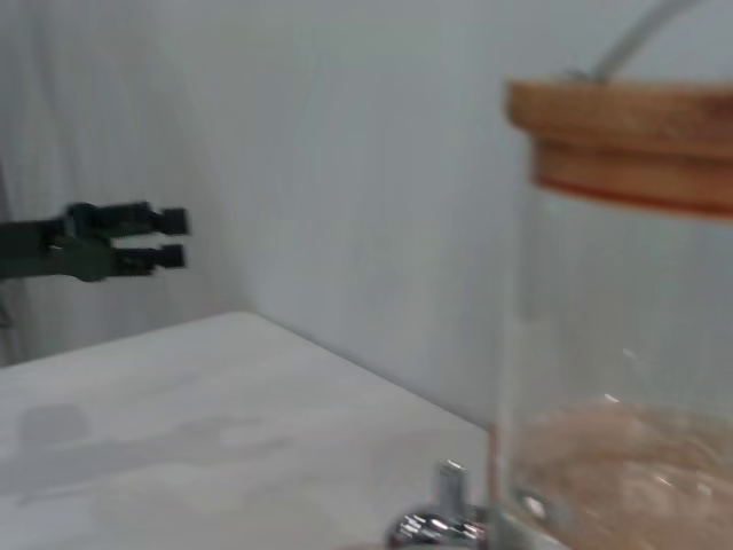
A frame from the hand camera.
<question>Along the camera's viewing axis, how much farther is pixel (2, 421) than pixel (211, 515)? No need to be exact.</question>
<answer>Subtracting the depth of pixel (211, 515) from that of pixel (2, 421) gives 0.13 meters.</answer>
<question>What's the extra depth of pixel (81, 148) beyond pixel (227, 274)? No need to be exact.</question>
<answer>How much farther pixel (81, 148) is than pixel (227, 274) from the camera: 0.28 meters.</answer>
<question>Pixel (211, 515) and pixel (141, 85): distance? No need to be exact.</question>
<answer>Straight-line distance, pixel (211, 515) to pixel (141, 85): 0.71 meters.</answer>
